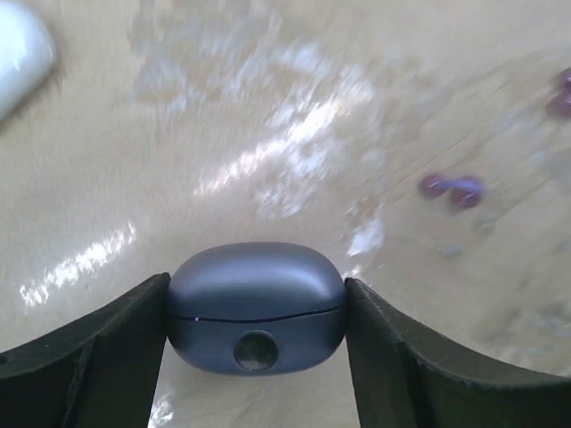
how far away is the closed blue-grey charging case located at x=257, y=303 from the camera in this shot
roughly 4.8in
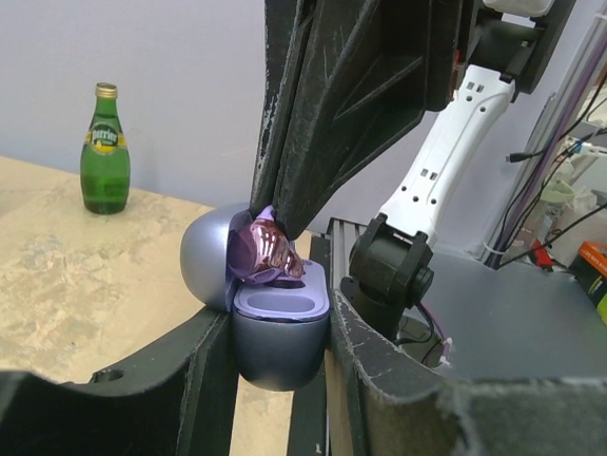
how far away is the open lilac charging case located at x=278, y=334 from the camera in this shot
roughly 4.1in
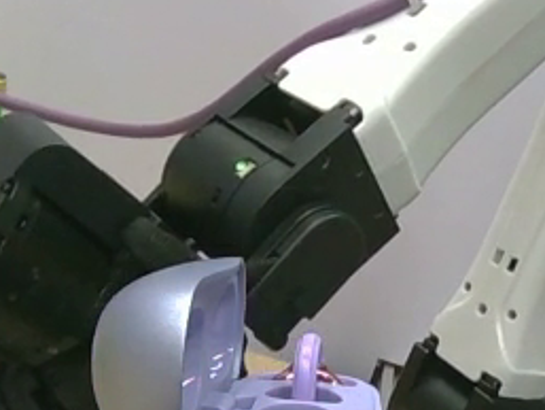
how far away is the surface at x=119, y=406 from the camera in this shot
roughly 4.3in
